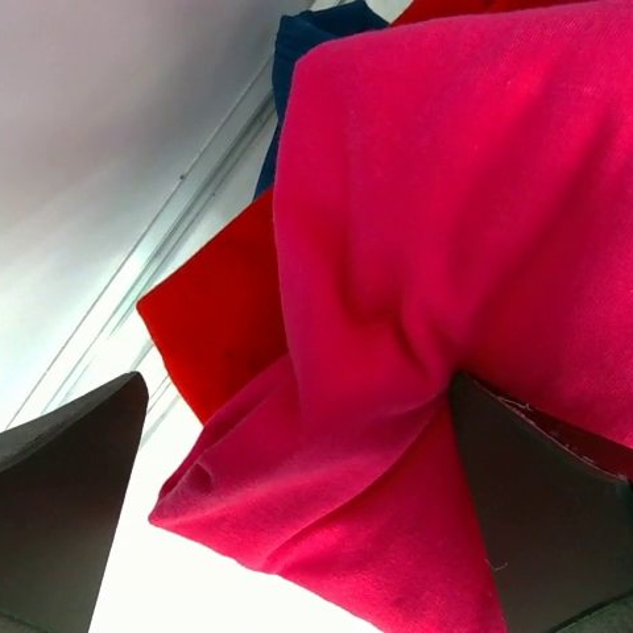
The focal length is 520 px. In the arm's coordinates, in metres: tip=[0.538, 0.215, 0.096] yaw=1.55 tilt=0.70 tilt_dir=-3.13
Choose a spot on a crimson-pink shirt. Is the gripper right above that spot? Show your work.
Crimson-pink shirt: at (484, 198)
Spot straight below the gripper: (286, 386)
Offset right in the picture ≈ 0.050 m
Offset up in the picture ≈ 0.051 m
Picture right, in the arm's axes = (cos(yaw), sin(yaw)) = (cos(1.55), sin(1.55)) = (0.021, 1.000)
Picture up, in the arm's axes = (-sin(yaw), cos(yaw)) = (-1.000, 0.021)
Move = offset right × picture right + offset up × picture up = 0.050 × (0.021, 1.000) + 0.051 × (-1.000, 0.021) = (-0.050, 0.051) m
New position = tip + move = (0.538, 0.215) + (-0.050, 0.051) = (0.488, 0.266) m
Length of the move = √((-0.050)² + 0.051²) = 0.071 m
Lined up (within 0.02 m)? 0.071 ≥ 0.02, so no
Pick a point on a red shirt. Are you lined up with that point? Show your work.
Red shirt: at (214, 323)
Spot straight below the gripper: (286, 386)
Offset right in the picture ≈ -0.024 m
Offset up in the picture ≈ 0.013 m
Picture right, in the arm's axes = (cos(yaw), sin(yaw)) = (cos(1.55), sin(1.55)) = (0.021, 1.000)
Picture up, in the arm's axes = (-sin(yaw), cos(yaw)) = (-1.000, 0.021)
Move = offset right × picture right + offset up × picture up = -0.024 × (0.021, 1.000) + 0.013 × (-1.000, 0.021) = (-0.014, -0.024) m
New position = tip + move = (0.538, 0.215) + (-0.014, -0.024) = (0.524, 0.191) m
Length of the move = √((-0.014)² + (-0.024)²) = 0.028 m
Lined up (within 0.02 m)? 0.028 ≥ 0.02, so no
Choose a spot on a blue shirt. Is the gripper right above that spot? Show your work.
Blue shirt: at (290, 38)
Spot straight below the gripper: (286, 386)
Offset right in the picture ≈ 0.001 m
Offset up in the picture ≈ 0.112 m
Picture right, in the arm's axes = (cos(yaw), sin(yaw)) = (cos(1.55), sin(1.55)) = (0.021, 1.000)
Picture up, in the arm's axes = (-sin(yaw), cos(yaw)) = (-1.000, 0.021)
Move = offset right × picture right + offset up × picture up = 0.001 × (0.021, 1.000) + 0.112 × (-1.000, 0.021) = (-0.112, 0.003) m
New position = tip + move = (0.538, 0.215) + (-0.112, 0.003) = (0.426, 0.218) m
Length of the move = √((-0.112)² + 0.003²) = 0.112 m
Lined up (within 0.02 m)? 0.112 ≥ 0.02, so no
